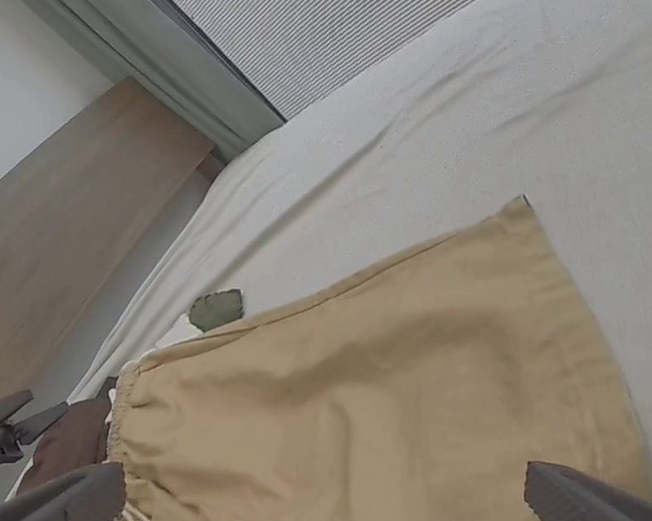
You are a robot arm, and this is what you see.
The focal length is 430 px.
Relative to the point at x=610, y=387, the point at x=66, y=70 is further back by 41.8in.
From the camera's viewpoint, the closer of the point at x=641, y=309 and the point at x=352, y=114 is the point at x=641, y=309.
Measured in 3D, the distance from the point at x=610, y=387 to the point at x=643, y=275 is 2.7in.
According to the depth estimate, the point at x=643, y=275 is 8.1in from the camera.
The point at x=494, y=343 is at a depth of 9.6in.
